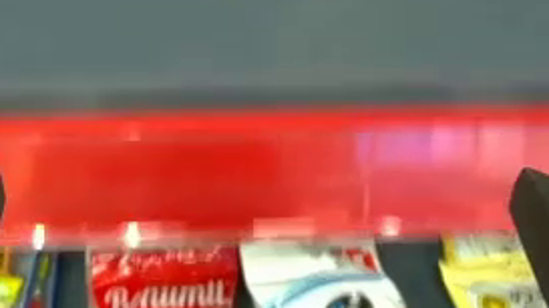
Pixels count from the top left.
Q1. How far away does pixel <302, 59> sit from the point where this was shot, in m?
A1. The depth is 0.188 m.

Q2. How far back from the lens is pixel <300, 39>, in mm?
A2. About 194 mm.

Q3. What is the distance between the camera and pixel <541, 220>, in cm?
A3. Roughly 12.7 cm from the viewpoint.

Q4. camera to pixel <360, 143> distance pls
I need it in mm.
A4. It's roughly 181 mm from the lens.

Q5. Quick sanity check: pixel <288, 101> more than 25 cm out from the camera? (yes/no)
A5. no

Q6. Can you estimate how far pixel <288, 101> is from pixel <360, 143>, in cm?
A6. I'd say 2.2 cm.

